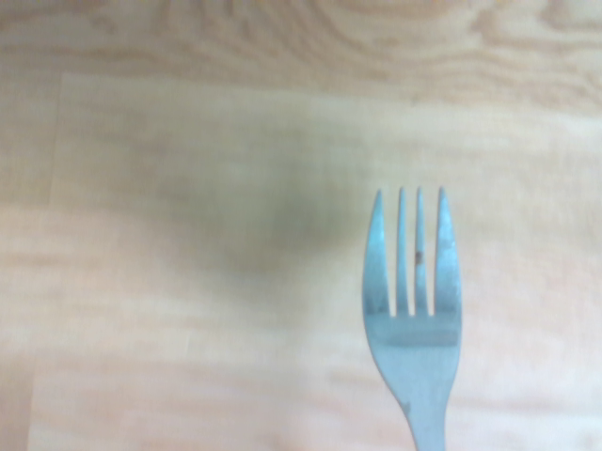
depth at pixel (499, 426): 8 in
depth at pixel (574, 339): 8 in
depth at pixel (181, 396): 8 in
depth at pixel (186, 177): 8 in
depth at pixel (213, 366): 8 in
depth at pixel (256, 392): 8 in
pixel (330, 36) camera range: 8 in
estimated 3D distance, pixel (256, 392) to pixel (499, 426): 4 in
